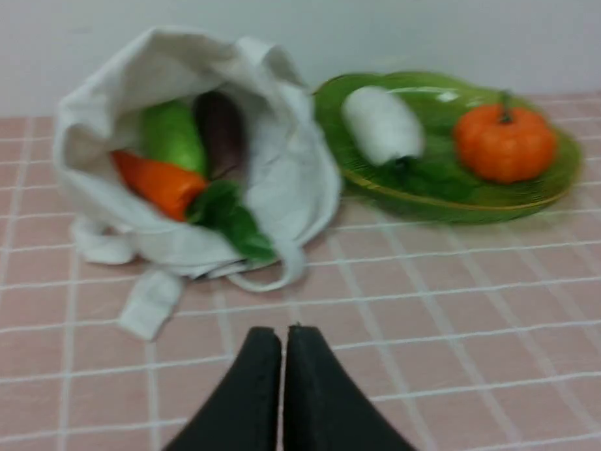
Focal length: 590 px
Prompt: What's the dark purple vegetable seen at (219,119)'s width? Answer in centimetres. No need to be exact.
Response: 4 centimetres.

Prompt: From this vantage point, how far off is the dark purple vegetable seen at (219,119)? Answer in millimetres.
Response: 486 millimetres.

